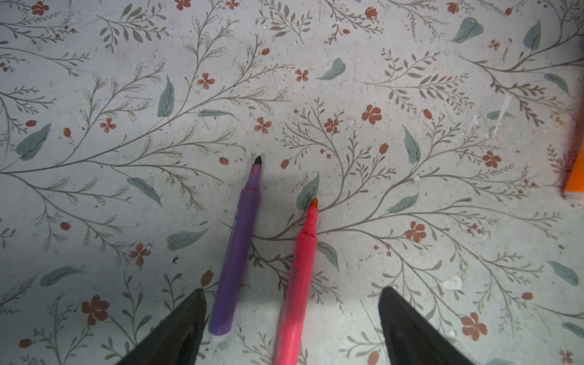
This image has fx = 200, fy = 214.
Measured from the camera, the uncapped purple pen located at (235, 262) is 6 inches away.
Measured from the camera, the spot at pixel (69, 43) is 7 inches away.
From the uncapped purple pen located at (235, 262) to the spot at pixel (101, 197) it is 5 inches.
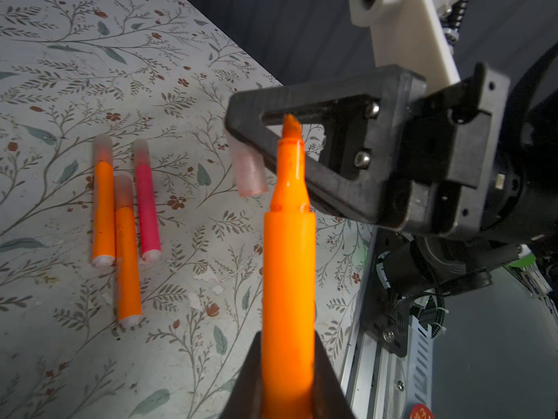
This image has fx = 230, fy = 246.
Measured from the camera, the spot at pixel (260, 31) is 21 inches away.
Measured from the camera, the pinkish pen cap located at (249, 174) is 4 inches away.
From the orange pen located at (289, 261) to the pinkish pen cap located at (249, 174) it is 2 inches.
